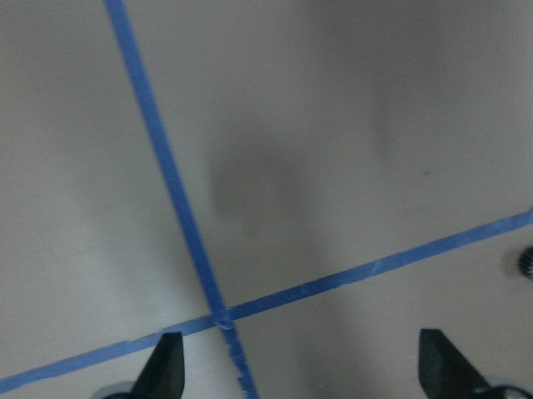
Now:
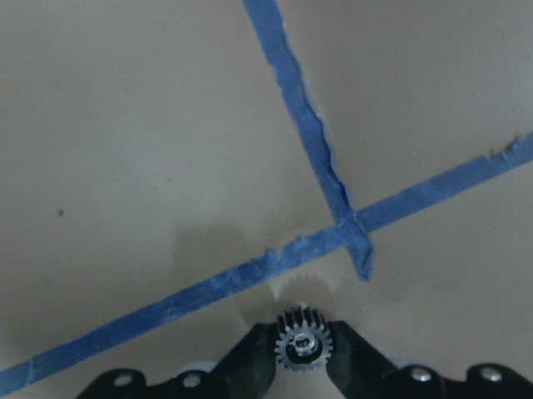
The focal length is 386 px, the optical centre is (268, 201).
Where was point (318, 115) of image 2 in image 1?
out of view
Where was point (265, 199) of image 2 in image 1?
out of view
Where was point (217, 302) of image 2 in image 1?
[494, 236]
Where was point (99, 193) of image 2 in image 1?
[449, 164]
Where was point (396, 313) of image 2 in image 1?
out of view
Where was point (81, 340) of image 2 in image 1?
[411, 251]
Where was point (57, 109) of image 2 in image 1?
[442, 115]
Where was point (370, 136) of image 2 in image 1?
out of view
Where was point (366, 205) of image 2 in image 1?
out of view
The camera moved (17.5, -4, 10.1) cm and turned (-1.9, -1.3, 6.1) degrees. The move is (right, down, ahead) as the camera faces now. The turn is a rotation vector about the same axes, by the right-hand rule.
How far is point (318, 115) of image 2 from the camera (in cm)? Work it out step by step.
Match in image 1: out of view, so can't triangulate
Depth ≈ 13.4 cm
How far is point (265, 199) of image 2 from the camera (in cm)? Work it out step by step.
Match in image 1: out of view, so can't triangulate
Depth ≈ 14.0 cm
